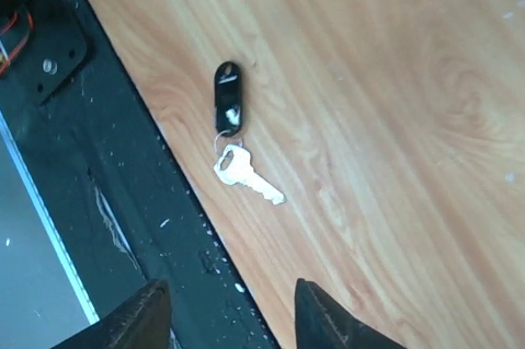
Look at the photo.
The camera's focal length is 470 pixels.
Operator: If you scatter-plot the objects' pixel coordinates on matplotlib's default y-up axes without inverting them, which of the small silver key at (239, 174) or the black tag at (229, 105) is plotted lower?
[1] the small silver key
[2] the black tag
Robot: 2
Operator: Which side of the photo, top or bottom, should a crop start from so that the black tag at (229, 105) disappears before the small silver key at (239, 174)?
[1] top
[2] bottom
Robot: 1
